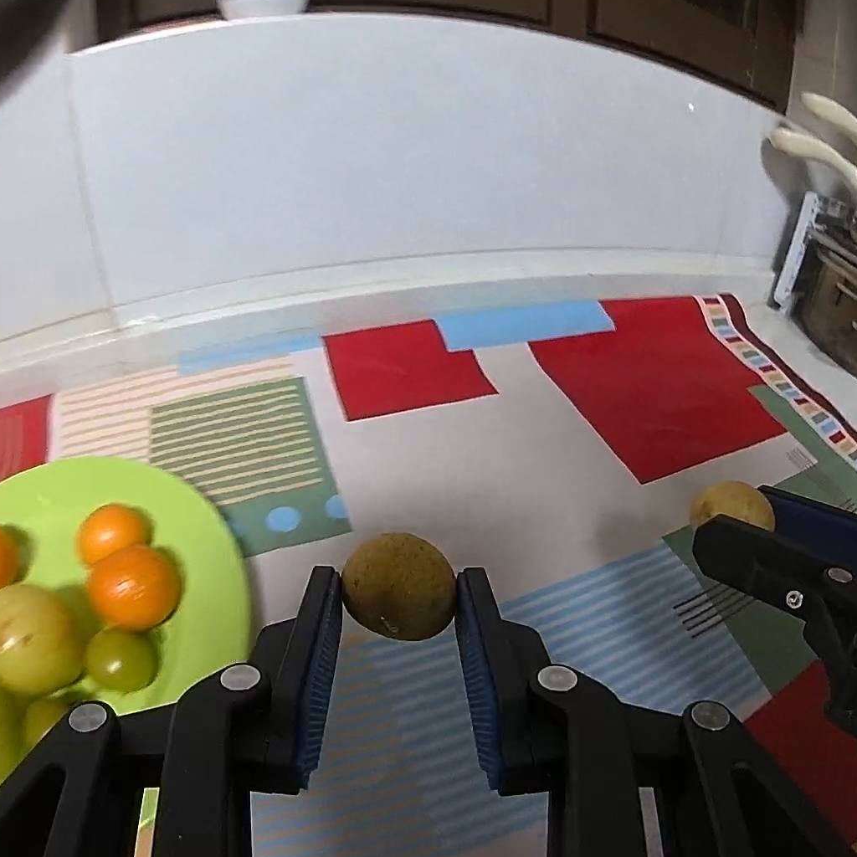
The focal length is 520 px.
Operator: How wide is the round brownish-yellow fruit located at <398, 586>, so I know how far to open the claw? Use inches.
Robot: 1.0 in
Operator: checking depth order, the green plate located at <203, 552> or the round brownish-yellow fruit located at <398, 586> nearer the camera?
Robot: the round brownish-yellow fruit
